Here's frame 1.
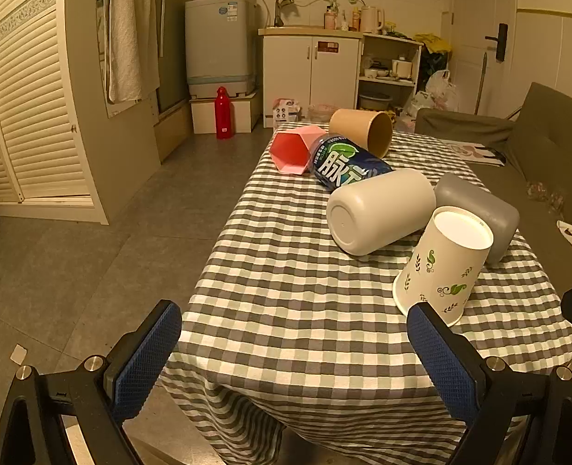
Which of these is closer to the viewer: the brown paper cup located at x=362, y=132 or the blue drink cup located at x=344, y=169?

The blue drink cup

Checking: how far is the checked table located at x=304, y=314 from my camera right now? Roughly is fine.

Around 22 centimetres

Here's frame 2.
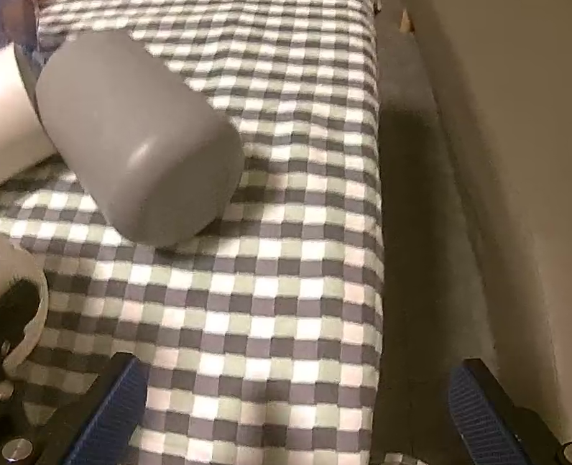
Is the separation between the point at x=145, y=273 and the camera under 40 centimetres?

Yes

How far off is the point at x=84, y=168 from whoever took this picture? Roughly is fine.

Around 18 centimetres

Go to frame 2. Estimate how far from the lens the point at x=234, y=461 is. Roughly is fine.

Around 16 centimetres

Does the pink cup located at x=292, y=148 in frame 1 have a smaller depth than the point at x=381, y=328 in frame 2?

No

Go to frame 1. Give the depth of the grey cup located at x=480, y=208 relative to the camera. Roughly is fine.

Around 24 centimetres

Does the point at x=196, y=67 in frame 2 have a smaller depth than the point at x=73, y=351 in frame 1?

Yes

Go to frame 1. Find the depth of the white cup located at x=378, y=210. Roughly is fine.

Around 24 centimetres

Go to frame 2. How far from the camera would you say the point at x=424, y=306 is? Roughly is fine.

Around 75 centimetres

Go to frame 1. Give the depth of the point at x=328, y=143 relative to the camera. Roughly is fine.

Around 35 centimetres

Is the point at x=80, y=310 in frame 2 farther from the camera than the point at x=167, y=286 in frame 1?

No

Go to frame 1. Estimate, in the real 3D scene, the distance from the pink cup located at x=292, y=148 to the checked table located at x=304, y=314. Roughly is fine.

Around 26 centimetres

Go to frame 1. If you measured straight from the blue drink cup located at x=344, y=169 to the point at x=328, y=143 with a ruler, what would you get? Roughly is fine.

Around 5 centimetres

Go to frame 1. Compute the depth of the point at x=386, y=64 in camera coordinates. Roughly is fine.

Around 190 centimetres

